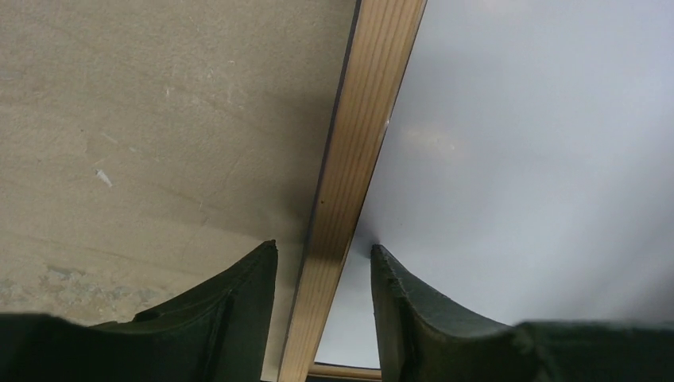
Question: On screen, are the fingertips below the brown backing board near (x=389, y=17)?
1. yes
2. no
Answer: 1

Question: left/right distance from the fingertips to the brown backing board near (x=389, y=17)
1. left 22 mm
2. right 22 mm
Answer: 2

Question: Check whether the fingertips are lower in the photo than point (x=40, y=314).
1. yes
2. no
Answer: 2

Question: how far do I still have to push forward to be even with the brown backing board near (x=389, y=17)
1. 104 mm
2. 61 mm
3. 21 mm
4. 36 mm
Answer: 3

